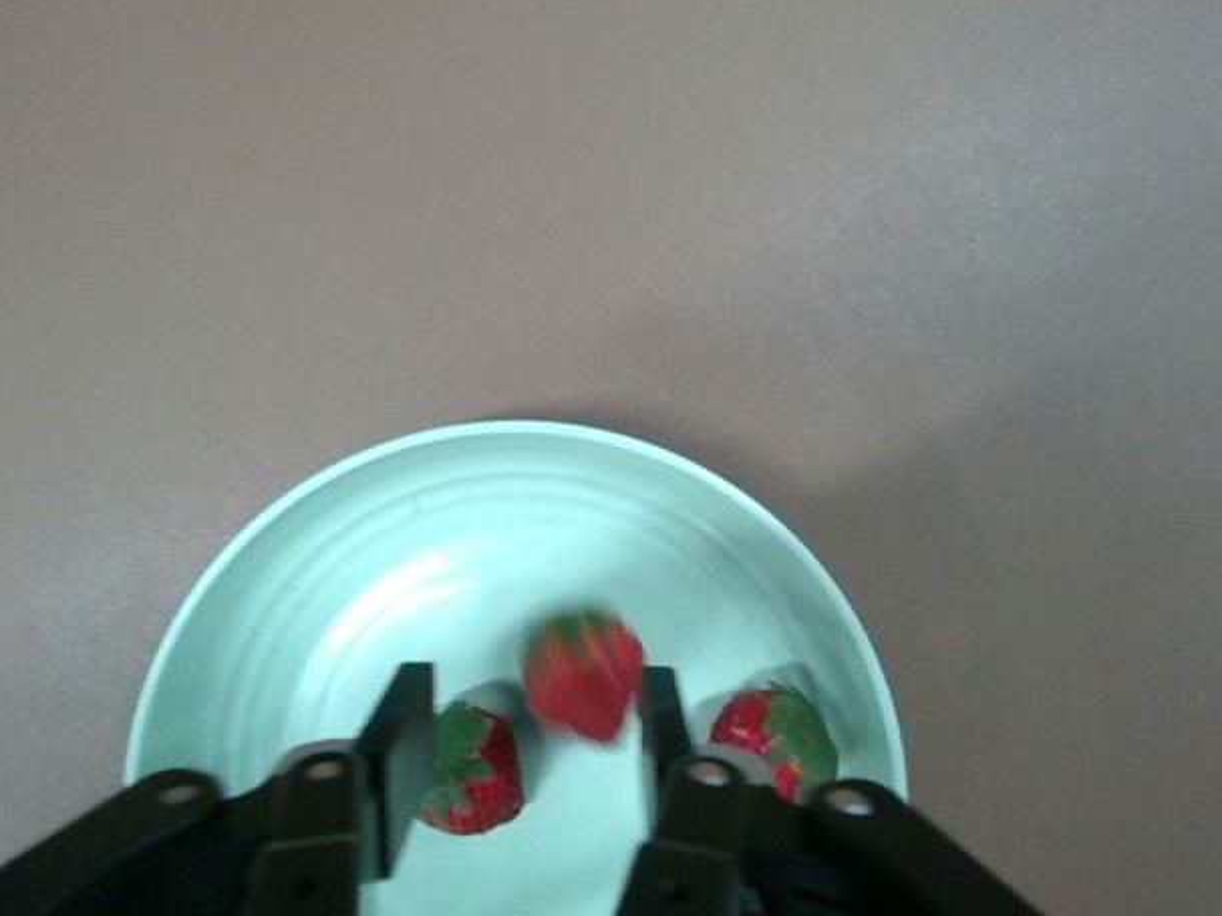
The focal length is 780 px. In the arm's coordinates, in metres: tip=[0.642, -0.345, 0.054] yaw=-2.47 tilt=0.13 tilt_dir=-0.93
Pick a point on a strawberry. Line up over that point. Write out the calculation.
Strawberry: at (478, 794)
Where the gripper would land: (543, 690)
Gap right in the picture ≈ -0.016 m
Gap up in the picture ≈ -0.024 m
Picture right, in the arm's axes = (cos(yaw), sin(yaw)) = (cos(-2.47), sin(-2.47)) = (-0.783, -0.622)
Picture up, in the arm's axes = (-sin(yaw), cos(yaw)) = (0.622, -0.783)
Move = gap right × picture right + gap up × picture up = -0.016 × (-0.783, -0.622) + (-0.024) × (0.622, -0.783) = (-0.002, 0.029) m
Goal = tip + move = (0.642, -0.345) + (-0.002, 0.029) = (0.640, -0.316) m
Distance to move = √((-0.002)² + 0.029²) = 0.029 m
Lined up before the move (within 0.02 m)? 0.029 ≥ 0.02, so no
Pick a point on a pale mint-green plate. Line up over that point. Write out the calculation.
Pale mint-green plate: at (437, 542)
Where the gripper would land: (543, 690)
Gap right in the picture ≈ -0.030 m
Gap up in the picture ≈ 0.036 m
Picture right, in the arm's axes = (cos(yaw), sin(yaw)) = (cos(-2.47), sin(-2.47)) = (-0.783, -0.622)
Picture up, in the arm's axes = (-sin(yaw), cos(yaw)) = (0.622, -0.783)
Move = gap right × picture right + gap up × picture up = -0.030 × (-0.783, -0.622) + 0.036 × (0.622, -0.783) = (0.046, -0.010) m
Goal = tip + move = (0.642, -0.345) + (0.046, -0.010) = (0.688, -0.355) m
Distance to move = √(0.046² + (-0.010)²) = 0.047 m
Lined up before the move (within 0.02 m)? 0.047 ≥ 0.02, so no
